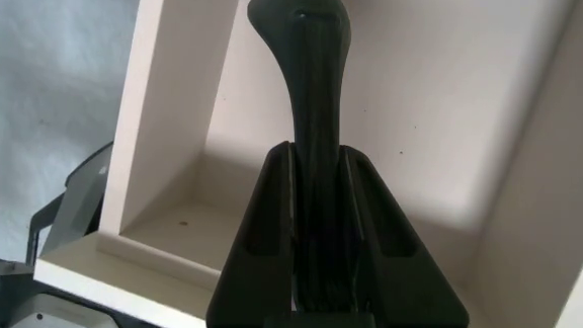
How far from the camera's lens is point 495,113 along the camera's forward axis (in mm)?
336

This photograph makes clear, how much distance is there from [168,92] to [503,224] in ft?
1.055

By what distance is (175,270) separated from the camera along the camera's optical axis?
249 millimetres

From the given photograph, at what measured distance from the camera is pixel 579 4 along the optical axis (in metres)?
0.290

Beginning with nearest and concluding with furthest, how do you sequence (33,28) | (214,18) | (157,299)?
(157,299) → (214,18) → (33,28)

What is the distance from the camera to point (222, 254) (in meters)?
0.283

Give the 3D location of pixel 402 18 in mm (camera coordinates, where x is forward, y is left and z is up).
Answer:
(335, -112, 147)

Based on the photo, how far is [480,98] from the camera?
336 millimetres

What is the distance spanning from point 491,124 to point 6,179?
114.7 cm

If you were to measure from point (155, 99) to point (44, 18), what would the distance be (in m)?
0.764

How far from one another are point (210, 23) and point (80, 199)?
44.3 centimetres

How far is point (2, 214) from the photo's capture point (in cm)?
94.0

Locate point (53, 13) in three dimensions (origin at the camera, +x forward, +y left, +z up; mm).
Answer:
(772, 558, 352)

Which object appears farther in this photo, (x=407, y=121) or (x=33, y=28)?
(x=33, y=28)

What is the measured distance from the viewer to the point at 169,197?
334 mm

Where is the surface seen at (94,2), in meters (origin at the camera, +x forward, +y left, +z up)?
(0.745, 0.445, 0.365)

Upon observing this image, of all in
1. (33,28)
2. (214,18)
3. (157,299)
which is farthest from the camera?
(33,28)

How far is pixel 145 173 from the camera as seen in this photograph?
276mm

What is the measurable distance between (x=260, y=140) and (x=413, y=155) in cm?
16.8

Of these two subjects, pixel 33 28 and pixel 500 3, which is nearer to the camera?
pixel 500 3

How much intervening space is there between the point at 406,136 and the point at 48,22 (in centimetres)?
87.1

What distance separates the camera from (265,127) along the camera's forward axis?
0.375 metres

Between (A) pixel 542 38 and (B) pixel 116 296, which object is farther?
(A) pixel 542 38
